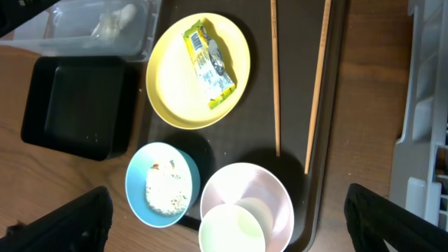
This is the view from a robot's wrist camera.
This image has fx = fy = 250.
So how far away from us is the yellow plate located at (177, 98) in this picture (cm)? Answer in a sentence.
The yellow plate located at (177, 98) has a depth from the camera of 41.4 cm.
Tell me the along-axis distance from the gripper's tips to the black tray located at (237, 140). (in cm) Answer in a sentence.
Along where the gripper points, the separation between its tips and the black tray located at (237, 140) is 24.5 cm.
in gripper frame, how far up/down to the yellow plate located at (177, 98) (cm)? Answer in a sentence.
In the end effector's frame, the vertical correction needed to align with the yellow plate located at (177, 98) is 7.4 cm down.
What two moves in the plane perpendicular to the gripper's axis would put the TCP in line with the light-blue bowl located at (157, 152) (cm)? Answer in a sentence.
The in-plane displacement from the gripper axis to the light-blue bowl located at (157, 152) amounts to 10.8 cm left and 14.8 cm down.
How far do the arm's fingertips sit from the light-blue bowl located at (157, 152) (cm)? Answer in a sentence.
The Euclidean distance from the gripper fingertips to the light-blue bowl located at (157, 152) is 32.3 cm.
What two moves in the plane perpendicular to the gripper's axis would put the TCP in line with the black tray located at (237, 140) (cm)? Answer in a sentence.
Aligning the claw with the black tray located at (237, 140) in the tool frame takes 1.8 cm right and 11.3 cm down.
